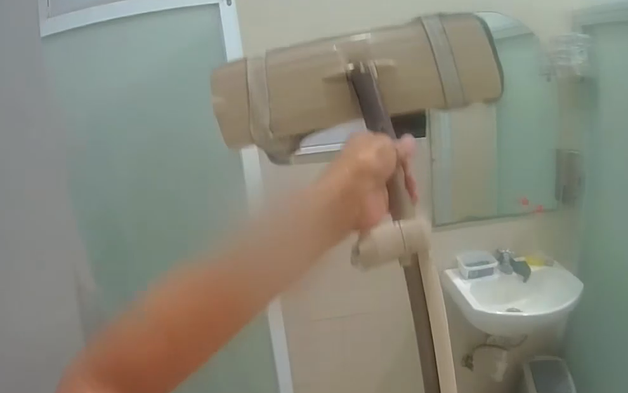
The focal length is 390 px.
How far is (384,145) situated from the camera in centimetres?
30.8

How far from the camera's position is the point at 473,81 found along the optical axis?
1.296 feet

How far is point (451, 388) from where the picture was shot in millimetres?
297

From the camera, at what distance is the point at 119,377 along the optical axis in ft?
0.708

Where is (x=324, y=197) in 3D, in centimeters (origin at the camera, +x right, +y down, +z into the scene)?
(0.8, 0.1, 28.6)

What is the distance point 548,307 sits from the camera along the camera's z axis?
3.932 ft

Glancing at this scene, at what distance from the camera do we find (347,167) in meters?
0.295

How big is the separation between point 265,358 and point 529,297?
3.223 feet

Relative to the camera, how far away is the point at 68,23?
2.480 feet

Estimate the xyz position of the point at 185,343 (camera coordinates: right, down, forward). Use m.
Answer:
(-0.084, 0.095, 0.234)

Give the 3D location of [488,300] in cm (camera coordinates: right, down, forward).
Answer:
(61.4, 33.9, 122.6)

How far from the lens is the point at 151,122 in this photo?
948 millimetres

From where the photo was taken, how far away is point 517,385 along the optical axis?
4.758 feet

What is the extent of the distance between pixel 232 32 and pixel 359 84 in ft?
2.606
